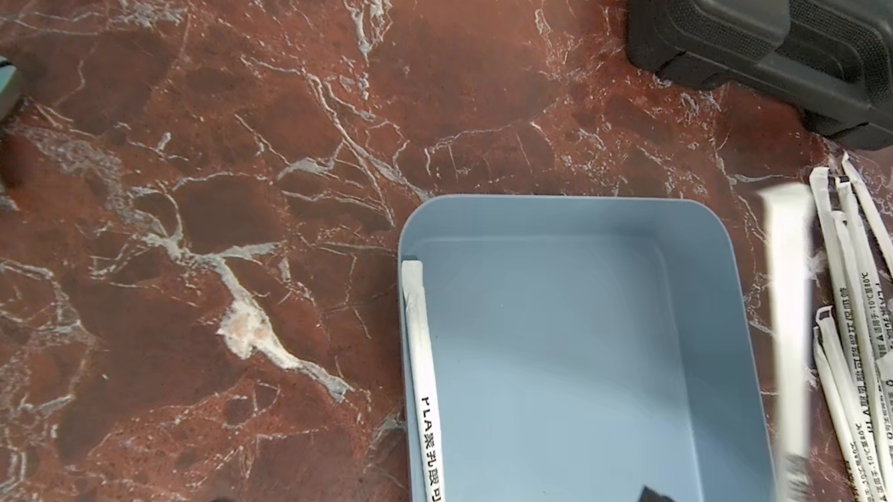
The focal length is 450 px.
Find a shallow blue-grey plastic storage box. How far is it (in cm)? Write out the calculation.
Pixel: (593, 345)
Endpoints: (443, 447), (758, 393)
Size in the image = √((758 − 443)² + (447 − 393)²) = 320 px
True size ≈ 16.3 cm
Depth = focal length × true size ÷ size in the image = 450 × 16.3 ÷ 320 = 22.9 cm
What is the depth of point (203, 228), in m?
0.21
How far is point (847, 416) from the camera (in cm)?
29.5
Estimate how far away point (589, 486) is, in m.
0.23
